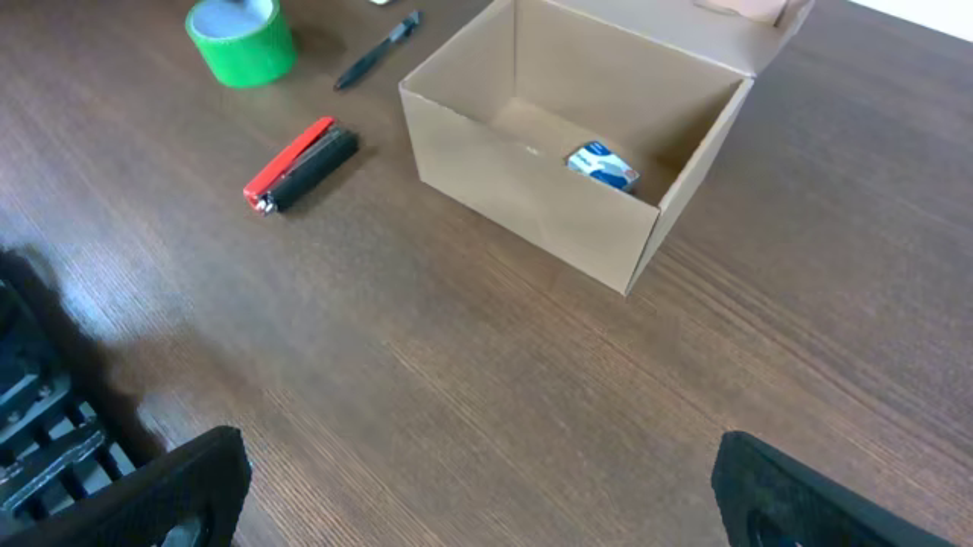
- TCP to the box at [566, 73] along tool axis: 36.9 centimetres
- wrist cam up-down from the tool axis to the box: 5.1 centimetres up
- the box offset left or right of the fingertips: 6.7 centimetres to the right
